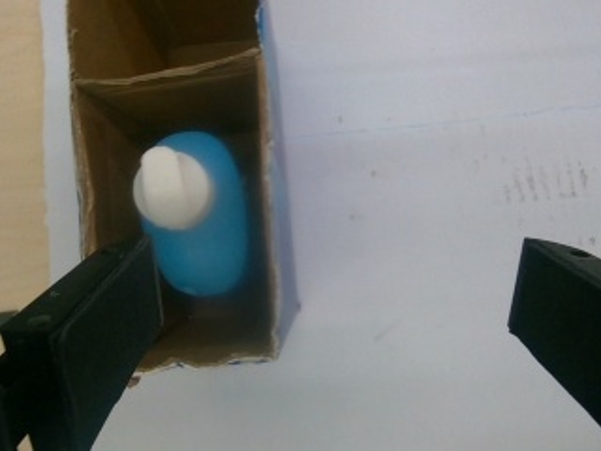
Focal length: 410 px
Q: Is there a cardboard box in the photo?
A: Yes, there is an open cardboard box on the left side.
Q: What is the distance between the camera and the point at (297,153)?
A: 381 mm.
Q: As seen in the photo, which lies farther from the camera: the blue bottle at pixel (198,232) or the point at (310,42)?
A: The point at (310,42).
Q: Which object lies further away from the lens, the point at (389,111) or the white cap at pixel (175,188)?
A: The point at (389,111).
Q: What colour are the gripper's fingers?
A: Black
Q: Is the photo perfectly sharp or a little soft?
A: A little soft
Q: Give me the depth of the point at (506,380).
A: 357 mm.
